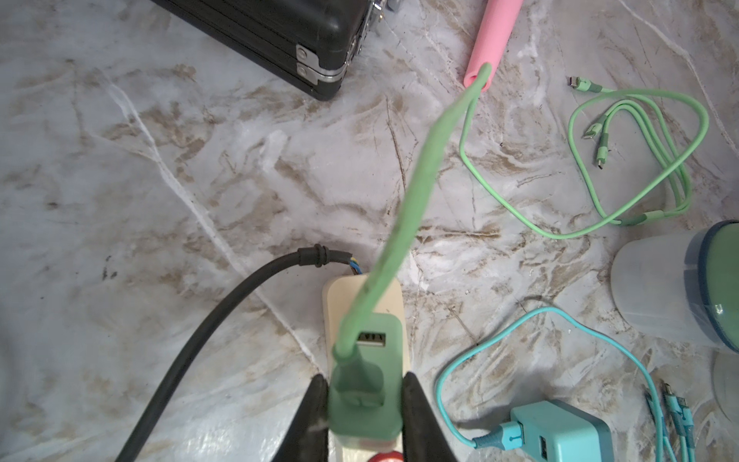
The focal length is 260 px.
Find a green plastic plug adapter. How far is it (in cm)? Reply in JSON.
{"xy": [365, 417], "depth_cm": 7.3}
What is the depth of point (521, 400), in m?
0.202
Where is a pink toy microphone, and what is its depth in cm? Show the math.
Position in the image: (499, 26)
Edge pixels: (476, 38), (505, 47)
Apparent size = √((505 - 476)² + (47 - 38)²) = 30 px
Real size ≈ 2.5 cm
Depth = focal length · real size / apparent size = 260 · 2.5 / 30 = 21.7 cm
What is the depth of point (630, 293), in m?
0.217
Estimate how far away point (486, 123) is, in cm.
22.6
